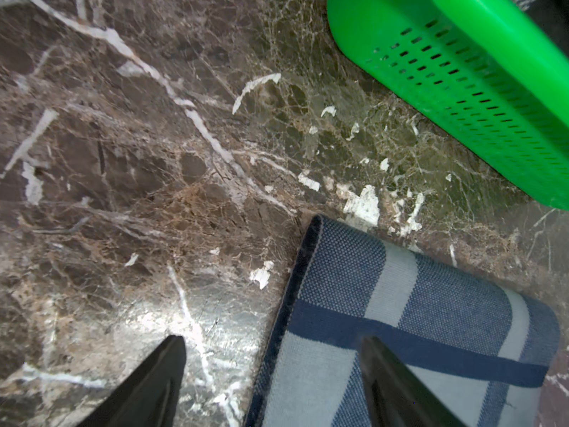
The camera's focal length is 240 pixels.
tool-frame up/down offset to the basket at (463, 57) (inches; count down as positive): -3.9
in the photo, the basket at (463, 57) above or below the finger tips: above
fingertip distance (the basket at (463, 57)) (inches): 6.1
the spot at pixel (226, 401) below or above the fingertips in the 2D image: below
